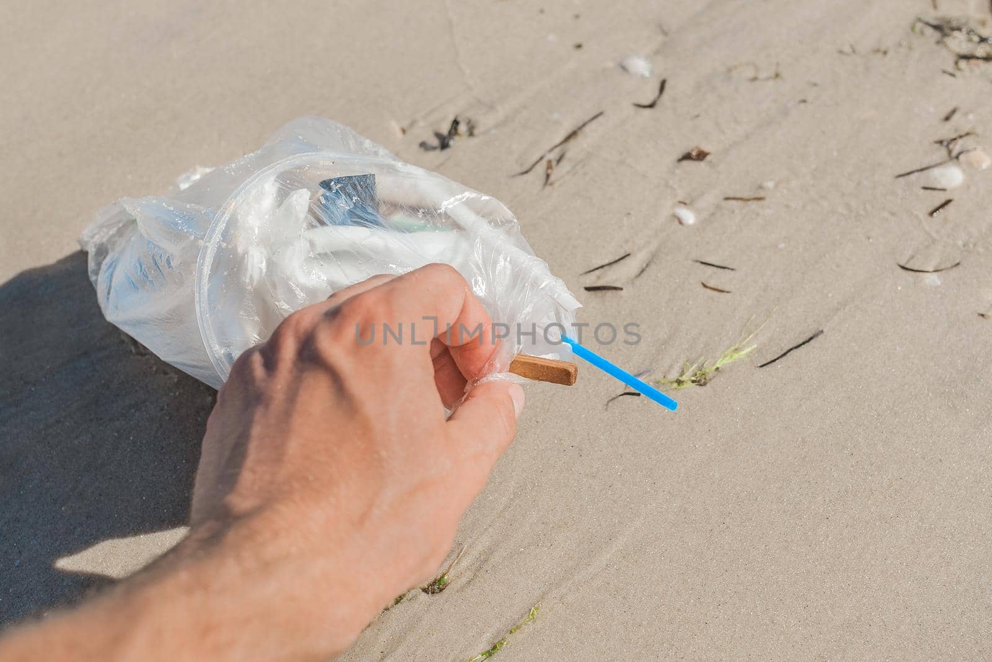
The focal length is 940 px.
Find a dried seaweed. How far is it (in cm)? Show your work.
Location: (712, 369)
Edge pixels: (659, 385), (767, 322)
Size in the image = √((767 - 659)² + (385 - 322)²) = 125 px
Physical size ≈ 6.1 cm
Depth = focal length × physical size / size in the image = 940 × 6.1 / 125 = 45.9 cm
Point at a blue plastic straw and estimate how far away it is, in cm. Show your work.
Location: (621, 374)
Edge pixels: (562, 339), (677, 408)
Size in the image = √((677 - 562)² + (408 - 339)²) = 134 px
Physical size ≈ 5.9 cm
Depth = focal length × physical size / size in the image = 940 × 5.9 / 134 = 41.4 cm
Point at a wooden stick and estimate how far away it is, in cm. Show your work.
Location: (545, 369)
Edge pixels: (510, 363), (578, 375)
Size in the image = √((578 - 510)² + (375 - 363)²) = 69 px
Physical size ≈ 2.8 cm
Depth = focal length × physical size / size in the image = 940 × 2.8 / 69 = 38.1 cm
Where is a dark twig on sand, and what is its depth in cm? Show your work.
Location: (560, 143)
Edge pixels: (513, 175), (603, 110)
Size in the image = √((603 - 513)² + (175 - 110)²) = 111 px
Physical size ≈ 6.5 cm
Depth = focal length × physical size / size in the image = 940 × 6.5 / 111 = 55.0 cm
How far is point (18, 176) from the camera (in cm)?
52.8
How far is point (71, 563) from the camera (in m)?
0.41
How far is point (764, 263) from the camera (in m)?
0.49
